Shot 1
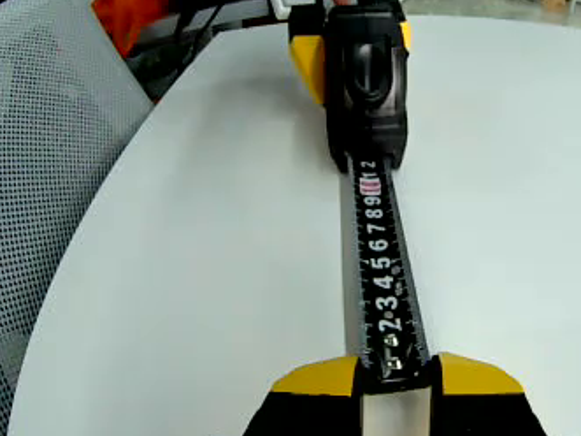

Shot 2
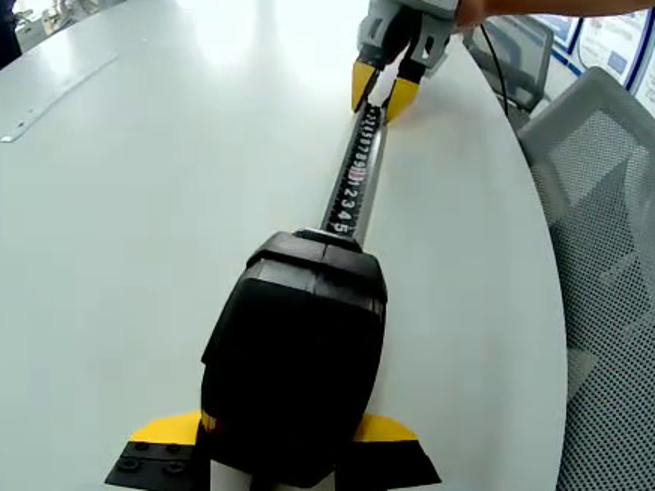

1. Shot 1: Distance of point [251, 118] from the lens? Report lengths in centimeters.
Approximately 29 centimeters.
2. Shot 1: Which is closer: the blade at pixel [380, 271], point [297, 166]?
Closer: the blade at pixel [380, 271]
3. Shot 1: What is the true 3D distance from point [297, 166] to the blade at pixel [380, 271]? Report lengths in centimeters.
That's roughly 10 centimeters.
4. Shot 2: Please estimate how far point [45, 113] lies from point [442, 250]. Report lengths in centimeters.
It's about 49 centimeters.
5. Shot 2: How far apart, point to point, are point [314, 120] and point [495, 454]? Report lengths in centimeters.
Roughly 30 centimeters.
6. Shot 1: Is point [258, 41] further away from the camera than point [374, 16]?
yep
